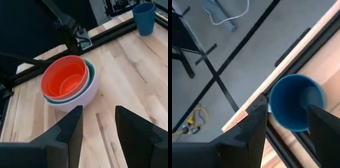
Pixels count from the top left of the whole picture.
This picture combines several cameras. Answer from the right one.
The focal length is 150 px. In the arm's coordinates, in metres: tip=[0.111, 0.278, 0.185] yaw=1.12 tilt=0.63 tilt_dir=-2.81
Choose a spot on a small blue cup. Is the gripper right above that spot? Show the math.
Small blue cup: at (296, 101)
Where the gripper would land: (327, 103)
Gap right in the image ≈ -0.056 m
Gap up in the image ≈ 0.003 m
Image right, in the arm's axes = (cos(yaw), sin(yaw)) = (cos(1.12), sin(1.12)) = (0.436, 0.900)
Image up, in the arm's axes = (-sin(yaw), cos(yaw)) = (-0.900, 0.436)
Move = gap right · image right + gap up · image up = -0.056 · (0.436, 0.900) + 0.003 · (-0.900, 0.436) = (-0.027, -0.049) m
Goal = tip + move = (0.111, 0.278) + (-0.027, -0.049) = (0.084, 0.229) m
Length of the move = √((-0.027)² + (-0.049)²) = 0.056 m
Lined up (within 0.02 m)? 0.056 ≥ 0.02, so no
